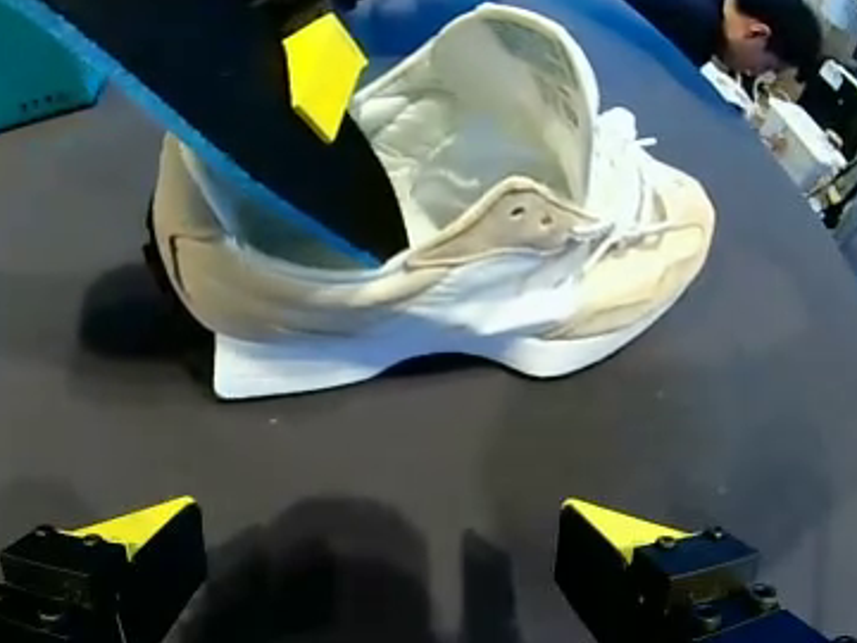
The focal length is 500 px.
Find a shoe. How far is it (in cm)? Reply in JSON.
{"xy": [560, 239], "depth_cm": 17.8}
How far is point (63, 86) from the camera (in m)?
0.319
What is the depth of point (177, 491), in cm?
19.8
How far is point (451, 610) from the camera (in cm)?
18.0
